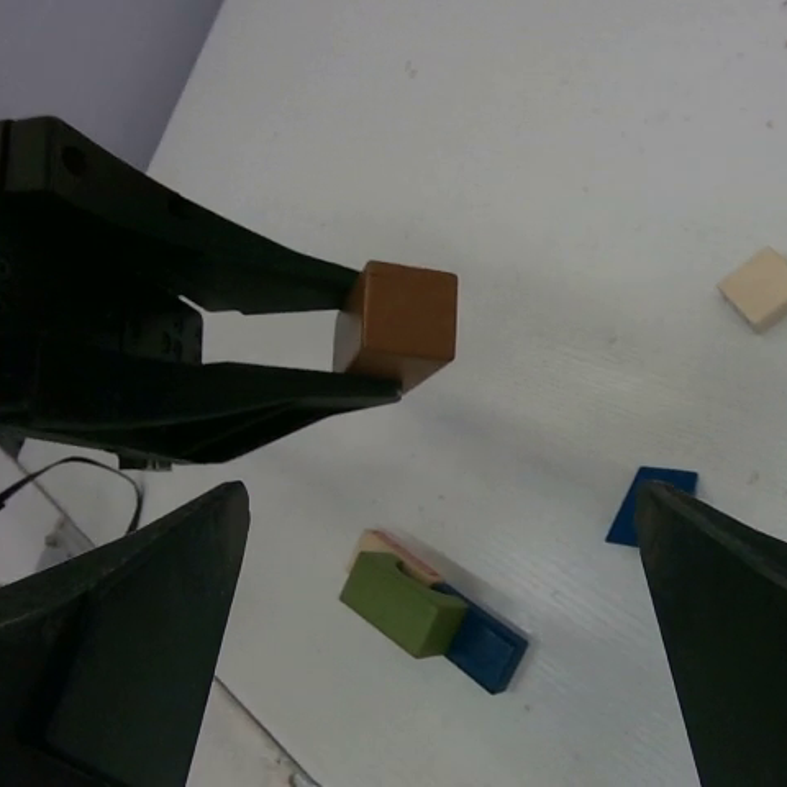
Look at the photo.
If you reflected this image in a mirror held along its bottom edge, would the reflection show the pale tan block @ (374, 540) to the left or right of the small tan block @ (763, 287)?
left
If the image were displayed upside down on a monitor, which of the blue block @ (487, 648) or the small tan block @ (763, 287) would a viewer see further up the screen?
the blue block
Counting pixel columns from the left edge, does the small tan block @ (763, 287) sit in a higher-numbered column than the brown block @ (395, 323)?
yes
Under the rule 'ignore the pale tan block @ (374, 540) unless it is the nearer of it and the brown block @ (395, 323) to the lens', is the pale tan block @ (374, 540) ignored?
yes
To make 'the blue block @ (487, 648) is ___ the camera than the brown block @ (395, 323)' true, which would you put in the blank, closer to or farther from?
farther from
